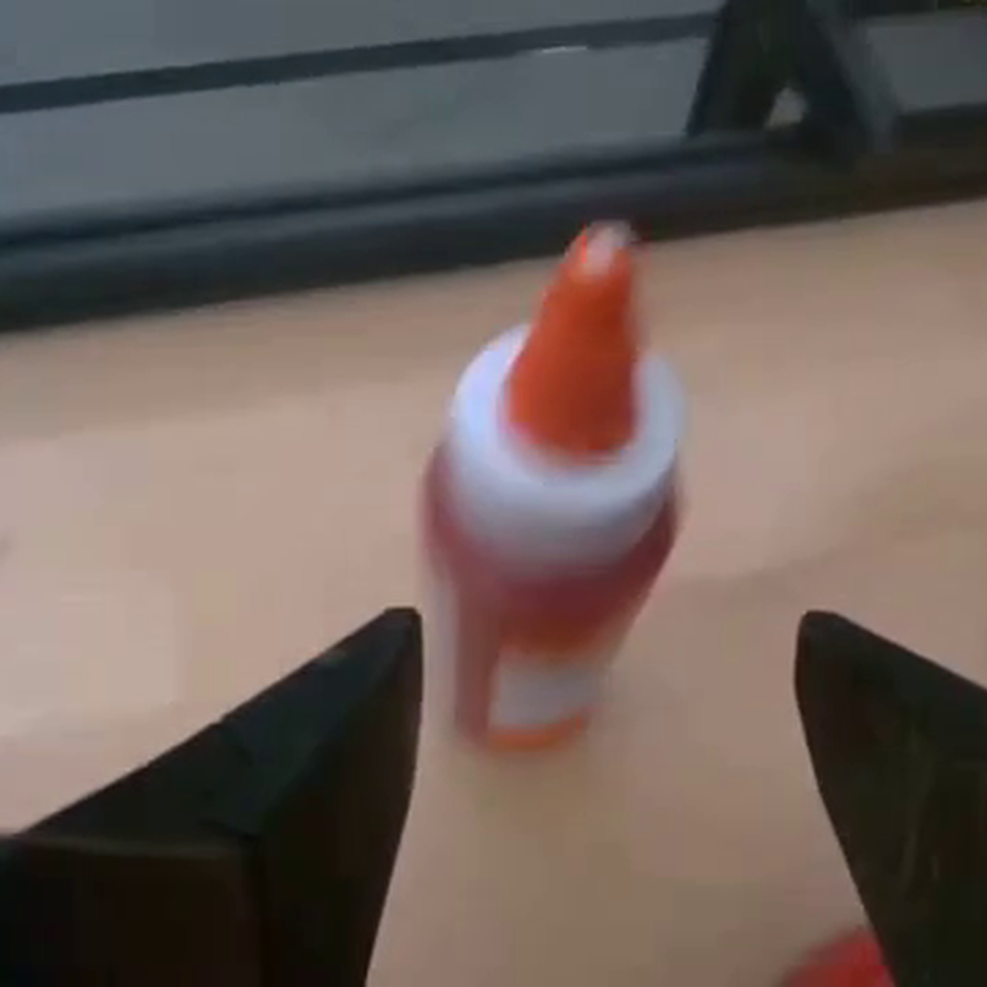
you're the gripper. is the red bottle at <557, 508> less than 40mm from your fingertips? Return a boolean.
true
